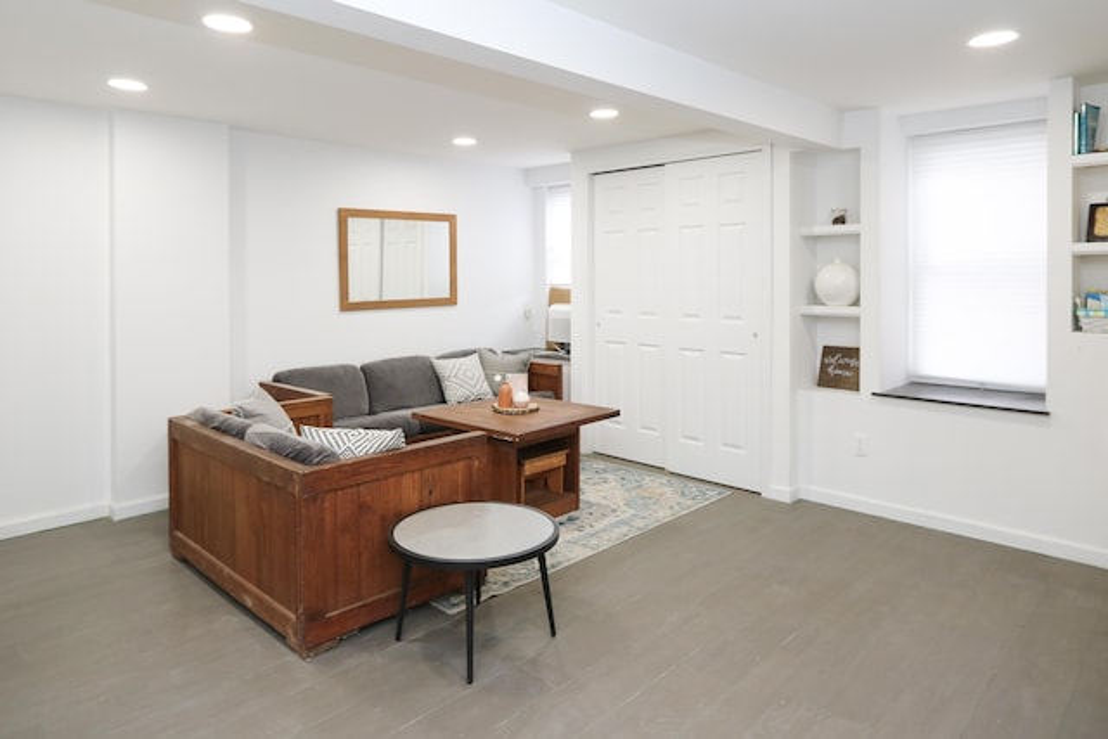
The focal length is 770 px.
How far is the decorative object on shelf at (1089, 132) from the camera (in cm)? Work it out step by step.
Edges: (1088, 102), (1083, 154)
Actual span ≈ 24.3 cm
Apparent span = √((1088 - 1083)² + (154 - 102)²) = 52 px
Depth = focal length × actual span / apparent span = 770 × 24.3 / 52 = 359.8 cm
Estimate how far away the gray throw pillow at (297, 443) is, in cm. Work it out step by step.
Edges: (247, 428), (335, 462)
Actual span ≈ 35.7 cm
Apparent span = √((335 - 247)² + (462 - 428)²) = 94 px
Depth = focal length × actual span / apparent span = 770 × 35.7 / 94 = 292.4 cm
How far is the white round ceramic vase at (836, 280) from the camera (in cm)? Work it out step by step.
Edges: (837, 258), (837, 307)
Actual span ≈ 28.3 cm
Apparent span = 307 - 258 = 49 px
Depth = focal length × actual span / apparent span = 770 × 28.3 / 49 = 444.7 cm
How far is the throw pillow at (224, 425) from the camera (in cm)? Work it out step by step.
Edges: (191, 411), (247, 432)
Actual span ≈ 27.0 cm
Apparent span = √((247 - 191)² + (432 - 411)²) = 60 px
Depth = focal length × actual span / apparent span = 770 × 27.0 / 60 = 346.5 cm
